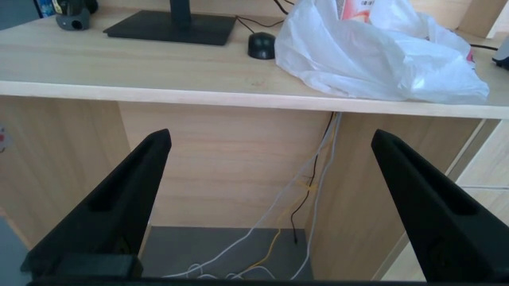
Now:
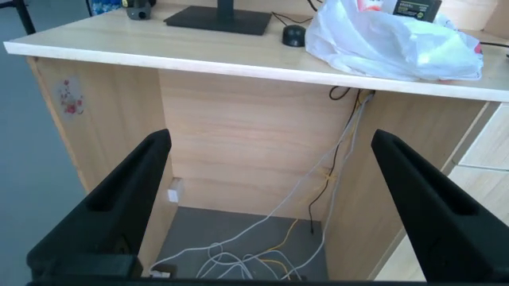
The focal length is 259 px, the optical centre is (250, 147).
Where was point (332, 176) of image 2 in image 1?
[312, 186]
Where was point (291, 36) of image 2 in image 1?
[258, 47]
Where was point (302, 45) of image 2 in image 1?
[272, 57]
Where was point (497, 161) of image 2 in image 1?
[492, 178]
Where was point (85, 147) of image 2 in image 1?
[17, 189]
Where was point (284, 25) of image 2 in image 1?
[250, 31]
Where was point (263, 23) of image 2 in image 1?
[226, 31]
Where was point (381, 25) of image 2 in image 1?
[366, 40]
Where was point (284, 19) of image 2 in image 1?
[249, 23]
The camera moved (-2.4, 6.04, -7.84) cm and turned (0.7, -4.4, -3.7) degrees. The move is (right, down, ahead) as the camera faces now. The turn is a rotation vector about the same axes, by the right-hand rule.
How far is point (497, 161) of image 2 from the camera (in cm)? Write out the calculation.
Same point in image 1: (492, 178)
Lens distortion: too large to triangulate
Depth ≈ 48.0 cm
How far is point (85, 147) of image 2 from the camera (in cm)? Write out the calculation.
Same point in image 1: (17, 189)
Lens distortion: small
Without the rotation = (17, 189) rotated by (-0.7, 4.4, 3.7) degrees = (48, 176)
Parallax in x = 48 - 85 = -37 px
Pixels from centre = 48 - 250 = -202 px
Depth = (focal length * move right - pixels from centre * move ahead) / parallax = (259 * (-2.4) - (-202) * (-7.84)) / (-37) = (-621.6 - 1583.68) / (-37) = -2205.28 / (-37) = 59.6 cm
